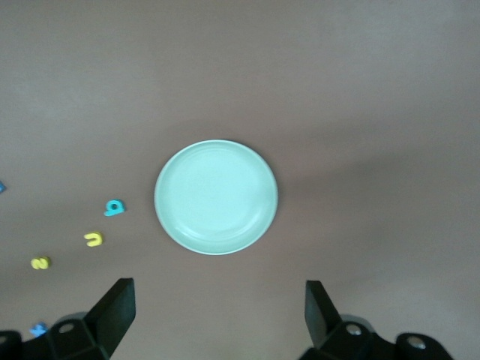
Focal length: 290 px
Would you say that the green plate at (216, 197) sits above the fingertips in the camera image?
yes

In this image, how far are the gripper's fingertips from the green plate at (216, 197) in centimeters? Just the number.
33.8

